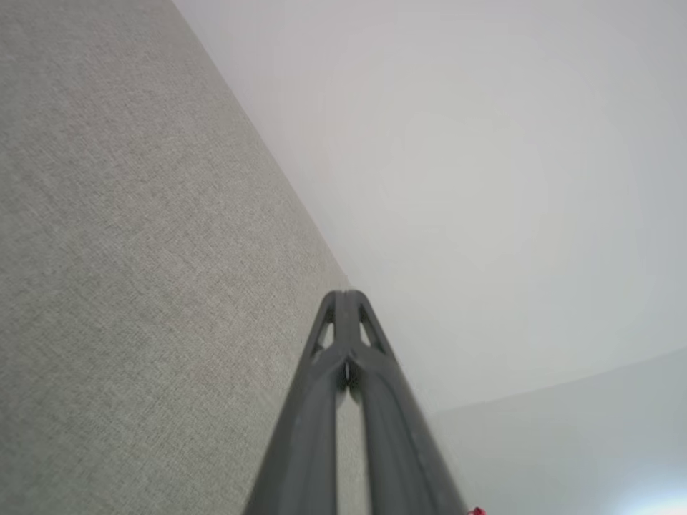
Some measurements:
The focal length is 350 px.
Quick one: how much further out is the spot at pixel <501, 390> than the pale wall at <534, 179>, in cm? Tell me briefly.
by 27.2 centimeters
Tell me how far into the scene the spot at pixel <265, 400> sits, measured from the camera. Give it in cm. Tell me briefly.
About 23.1 centimeters from the camera.
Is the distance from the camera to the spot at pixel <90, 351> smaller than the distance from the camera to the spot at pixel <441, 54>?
yes
